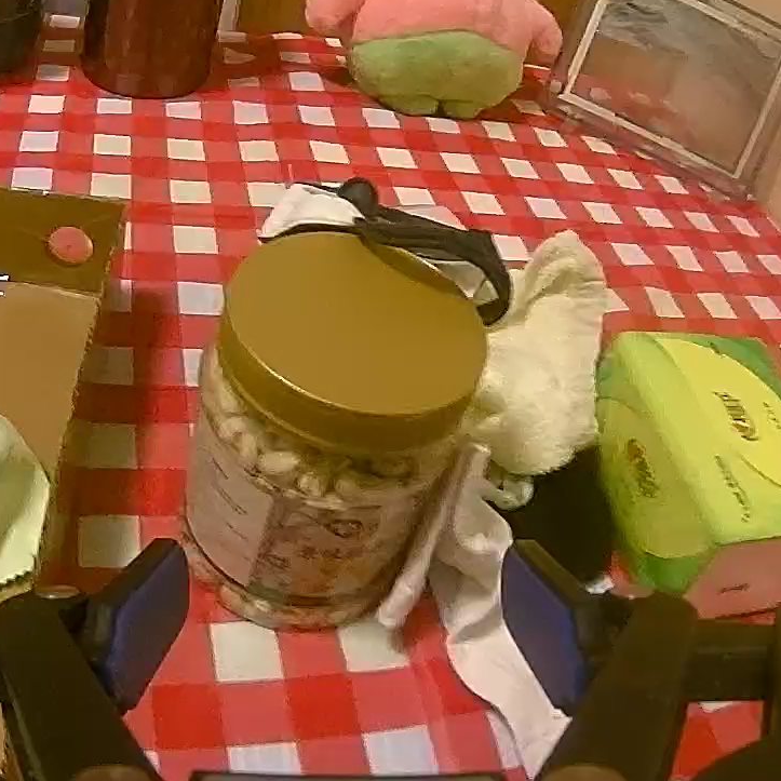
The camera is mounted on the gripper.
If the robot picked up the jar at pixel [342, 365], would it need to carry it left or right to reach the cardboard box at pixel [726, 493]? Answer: Right.
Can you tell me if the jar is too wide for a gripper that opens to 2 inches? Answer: Yes.
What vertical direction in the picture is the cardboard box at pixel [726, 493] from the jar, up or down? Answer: Down.
